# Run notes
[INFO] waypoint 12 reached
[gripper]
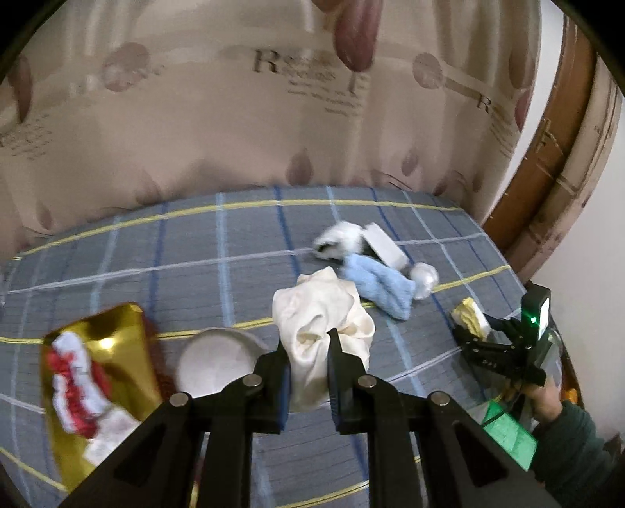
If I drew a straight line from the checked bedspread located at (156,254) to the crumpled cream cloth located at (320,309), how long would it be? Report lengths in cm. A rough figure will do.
32 centimetres
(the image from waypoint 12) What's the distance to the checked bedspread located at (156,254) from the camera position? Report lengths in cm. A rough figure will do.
32 centimetres
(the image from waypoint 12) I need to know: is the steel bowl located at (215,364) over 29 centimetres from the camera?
no
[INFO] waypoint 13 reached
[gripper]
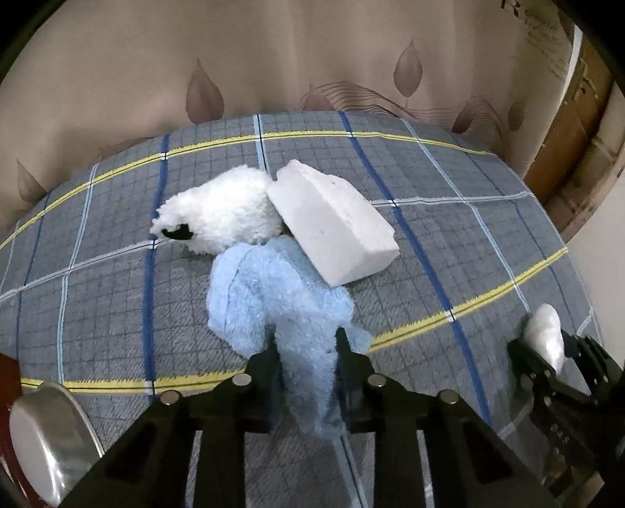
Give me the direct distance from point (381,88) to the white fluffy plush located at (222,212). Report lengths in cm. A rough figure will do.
29 centimetres
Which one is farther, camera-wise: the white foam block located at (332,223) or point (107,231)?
point (107,231)
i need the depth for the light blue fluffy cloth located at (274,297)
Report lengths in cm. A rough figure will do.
11 centimetres
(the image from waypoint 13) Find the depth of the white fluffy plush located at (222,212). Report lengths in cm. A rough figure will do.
12 centimetres
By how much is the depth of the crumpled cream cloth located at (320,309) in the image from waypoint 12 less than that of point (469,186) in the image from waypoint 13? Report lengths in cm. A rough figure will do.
12 centimetres
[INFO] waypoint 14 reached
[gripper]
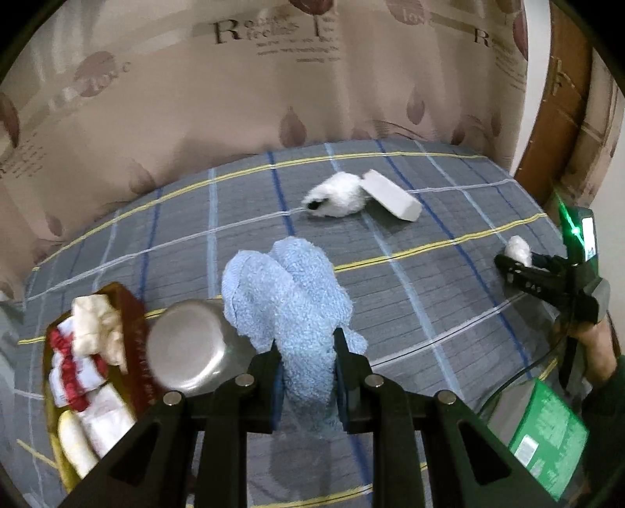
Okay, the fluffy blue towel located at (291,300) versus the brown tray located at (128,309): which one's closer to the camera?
the fluffy blue towel
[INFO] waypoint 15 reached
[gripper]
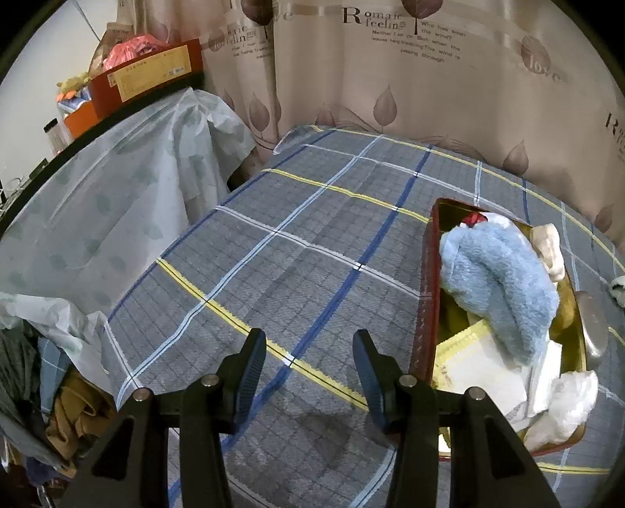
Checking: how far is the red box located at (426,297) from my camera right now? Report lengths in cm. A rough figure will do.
18 centimetres
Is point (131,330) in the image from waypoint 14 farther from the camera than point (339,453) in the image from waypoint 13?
yes
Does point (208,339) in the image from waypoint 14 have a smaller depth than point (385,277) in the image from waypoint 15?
yes
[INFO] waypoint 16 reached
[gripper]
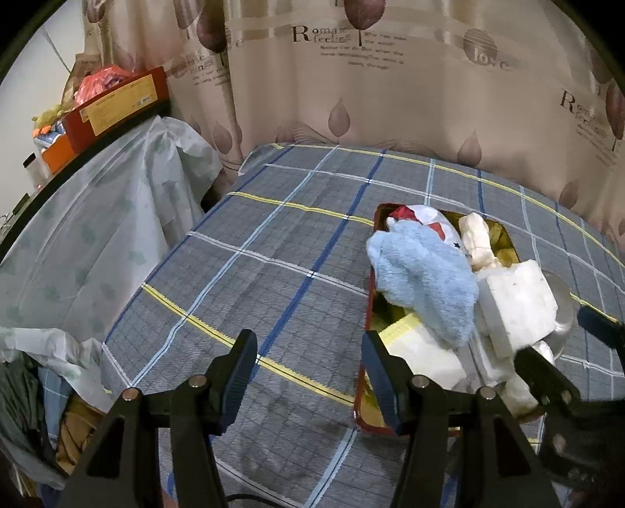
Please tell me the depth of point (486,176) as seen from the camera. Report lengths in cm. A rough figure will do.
36 centimetres
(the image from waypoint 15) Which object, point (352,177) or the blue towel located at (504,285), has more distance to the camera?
point (352,177)
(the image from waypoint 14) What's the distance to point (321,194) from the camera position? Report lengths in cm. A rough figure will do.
27 centimetres
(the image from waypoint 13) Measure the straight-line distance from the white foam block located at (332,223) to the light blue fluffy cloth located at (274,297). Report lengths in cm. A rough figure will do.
4 centimetres
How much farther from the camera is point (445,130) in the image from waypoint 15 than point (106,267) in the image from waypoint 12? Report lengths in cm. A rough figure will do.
7 centimetres
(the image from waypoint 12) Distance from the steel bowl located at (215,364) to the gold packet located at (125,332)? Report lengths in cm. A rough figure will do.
11 centimetres
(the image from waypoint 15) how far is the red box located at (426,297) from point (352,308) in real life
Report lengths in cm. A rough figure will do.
6 centimetres
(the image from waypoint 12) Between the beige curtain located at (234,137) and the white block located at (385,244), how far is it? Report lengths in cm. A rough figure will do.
29 centimetres
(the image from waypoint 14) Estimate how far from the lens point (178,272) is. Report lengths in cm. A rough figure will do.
27 centimetres
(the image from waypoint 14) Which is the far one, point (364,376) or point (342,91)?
point (342,91)
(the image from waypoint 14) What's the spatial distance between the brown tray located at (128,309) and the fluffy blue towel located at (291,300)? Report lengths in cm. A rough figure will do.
21 centimetres
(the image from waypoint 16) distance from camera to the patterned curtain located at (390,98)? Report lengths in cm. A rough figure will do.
36 centimetres
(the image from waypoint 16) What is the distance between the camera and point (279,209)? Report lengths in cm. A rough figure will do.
35 centimetres
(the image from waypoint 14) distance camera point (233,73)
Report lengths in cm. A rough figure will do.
26 centimetres
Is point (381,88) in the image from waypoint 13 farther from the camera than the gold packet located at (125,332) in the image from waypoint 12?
yes
